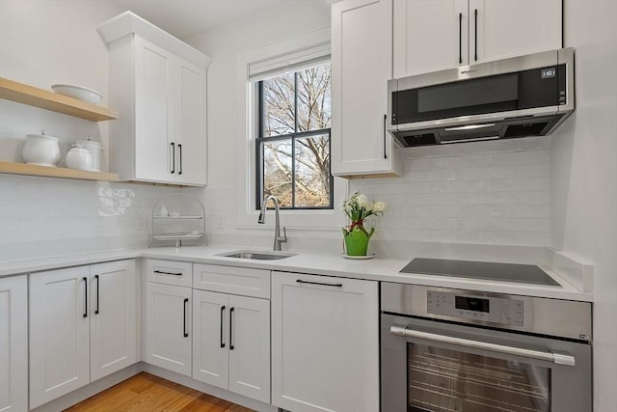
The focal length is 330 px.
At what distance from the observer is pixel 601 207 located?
3.58 feet

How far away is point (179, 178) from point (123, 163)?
44cm

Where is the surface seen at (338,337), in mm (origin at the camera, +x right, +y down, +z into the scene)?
(158, 681, 1691)

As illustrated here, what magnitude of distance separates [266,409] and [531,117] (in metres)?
2.13

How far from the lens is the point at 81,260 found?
2.04 metres

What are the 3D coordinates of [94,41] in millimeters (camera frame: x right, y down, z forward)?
(-1674, -1292, 2551)

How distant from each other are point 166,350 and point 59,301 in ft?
2.43

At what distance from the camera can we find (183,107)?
2848 millimetres

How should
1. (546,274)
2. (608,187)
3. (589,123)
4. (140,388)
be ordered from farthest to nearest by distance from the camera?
(140,388) > (546,274) > (589,123) > (608,187)

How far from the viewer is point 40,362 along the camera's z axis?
6.01 ft

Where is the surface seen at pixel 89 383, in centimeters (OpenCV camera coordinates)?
(-140, 113, 208)

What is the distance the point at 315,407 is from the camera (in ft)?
5.71

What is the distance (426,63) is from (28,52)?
2.54 m

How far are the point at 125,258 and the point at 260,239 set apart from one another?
1.00 m

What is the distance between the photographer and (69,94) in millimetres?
2195

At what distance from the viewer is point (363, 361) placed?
1620 mm

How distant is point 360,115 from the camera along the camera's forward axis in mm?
1987

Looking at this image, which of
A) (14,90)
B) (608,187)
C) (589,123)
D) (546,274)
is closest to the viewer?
(608,187)

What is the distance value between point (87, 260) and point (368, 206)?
6.00 ft

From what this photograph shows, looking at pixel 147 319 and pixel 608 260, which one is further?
pixel 147 319

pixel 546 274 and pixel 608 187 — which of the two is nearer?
pixel 608 187

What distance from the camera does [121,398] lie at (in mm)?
2123

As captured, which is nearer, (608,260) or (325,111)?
(608,260)
